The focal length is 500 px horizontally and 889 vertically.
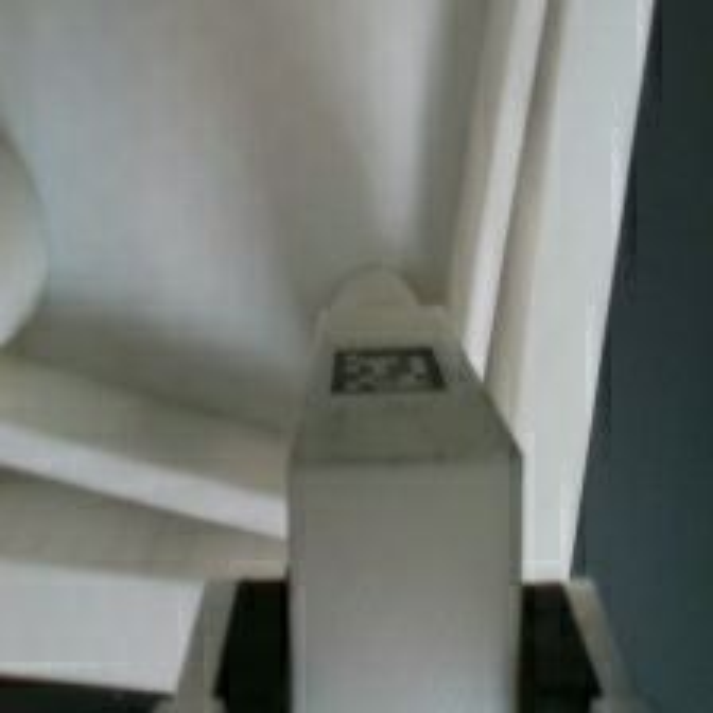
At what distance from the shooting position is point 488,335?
0.138 meters

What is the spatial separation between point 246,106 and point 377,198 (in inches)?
1.57

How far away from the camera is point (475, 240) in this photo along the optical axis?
0.459 feet

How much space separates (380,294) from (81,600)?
95 millimetres

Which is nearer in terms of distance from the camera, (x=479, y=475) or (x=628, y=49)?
(x=479, y=475)

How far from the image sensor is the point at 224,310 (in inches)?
5.96

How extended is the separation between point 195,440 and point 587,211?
4.47 inches

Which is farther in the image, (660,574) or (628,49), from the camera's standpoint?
(660,574)

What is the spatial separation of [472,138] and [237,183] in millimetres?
68

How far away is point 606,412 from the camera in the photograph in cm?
16.4

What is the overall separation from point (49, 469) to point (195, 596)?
4.5 cm

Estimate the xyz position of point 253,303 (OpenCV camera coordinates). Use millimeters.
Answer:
(-33, -8, 151)

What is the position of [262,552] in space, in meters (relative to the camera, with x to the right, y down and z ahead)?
(-0.028, 0.032, 0.144)

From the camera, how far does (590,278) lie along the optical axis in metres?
0.127

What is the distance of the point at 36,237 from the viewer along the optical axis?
0.145 metres

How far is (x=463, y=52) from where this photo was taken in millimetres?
142

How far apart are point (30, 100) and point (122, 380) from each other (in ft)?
0.165

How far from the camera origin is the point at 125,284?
0.149m

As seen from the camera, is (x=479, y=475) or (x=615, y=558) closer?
(x=479, y=475)

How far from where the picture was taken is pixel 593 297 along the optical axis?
5.03 inches

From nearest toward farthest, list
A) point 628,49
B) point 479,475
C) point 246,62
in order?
point 479,475
point 628,49
point 246,62

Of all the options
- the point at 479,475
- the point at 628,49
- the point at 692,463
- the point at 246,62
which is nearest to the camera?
the point at 479,475

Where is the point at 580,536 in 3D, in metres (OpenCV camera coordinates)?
(0.074, 0.035, 0.171)
